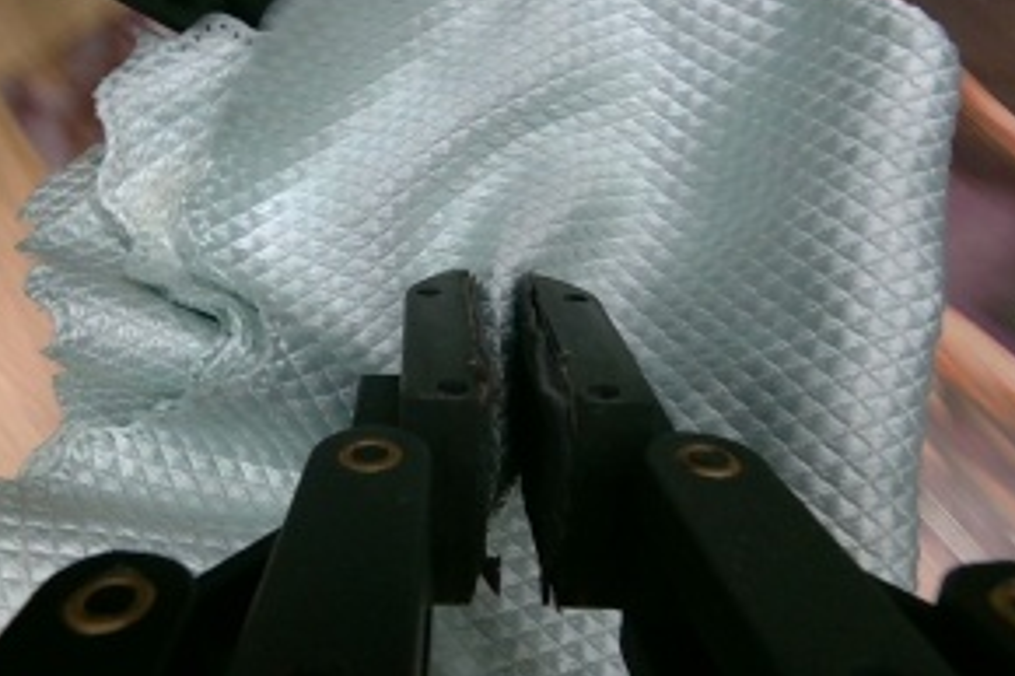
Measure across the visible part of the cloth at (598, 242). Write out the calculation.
Actual size ~ 11.7 cm
Endpoints: (36, 271), (938, 226)
Size in the image = sqrt((938 - 36)**2 + (271 - 226)**2) = 903 px
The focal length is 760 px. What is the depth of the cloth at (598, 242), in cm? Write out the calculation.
Depth = focal length * actual size / size in the image = 760 * 11.7 / 903 = 9.8 cm
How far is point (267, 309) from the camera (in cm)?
9.7
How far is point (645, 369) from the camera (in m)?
0.09
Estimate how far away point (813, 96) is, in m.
0.09
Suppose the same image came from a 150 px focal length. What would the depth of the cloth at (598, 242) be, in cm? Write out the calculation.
Depth = focal length * actual size / size in the image = 150 * 11.7 / 903 = 1.9 cm
